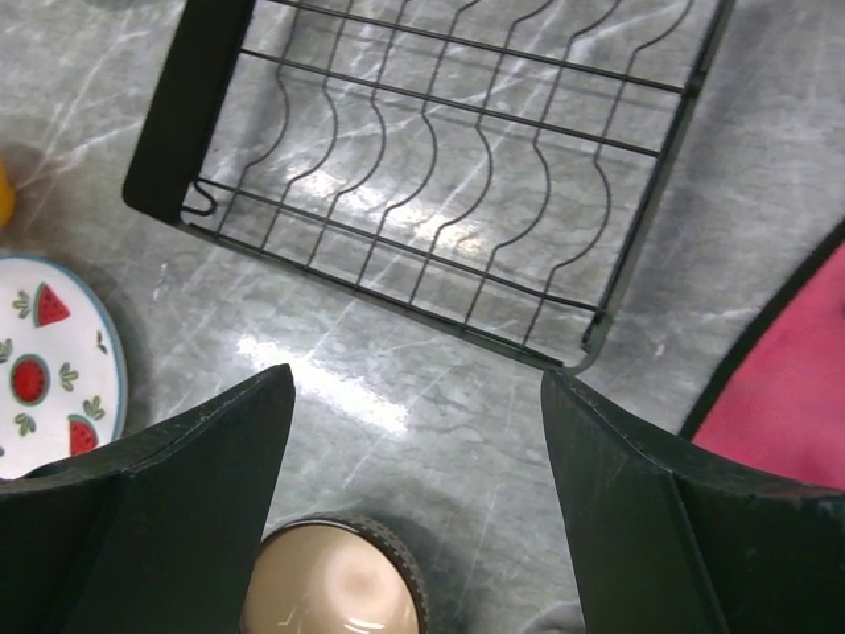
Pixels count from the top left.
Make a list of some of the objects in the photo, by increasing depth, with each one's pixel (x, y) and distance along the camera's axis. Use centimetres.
red cloth: [782, 411]; 26.0 cm
black metal dish rack: [494, 175]; 32.3 cm
brown bowl: [320, 573]; 33.4 cm
white plate: [64, 391]; 39.5 cm

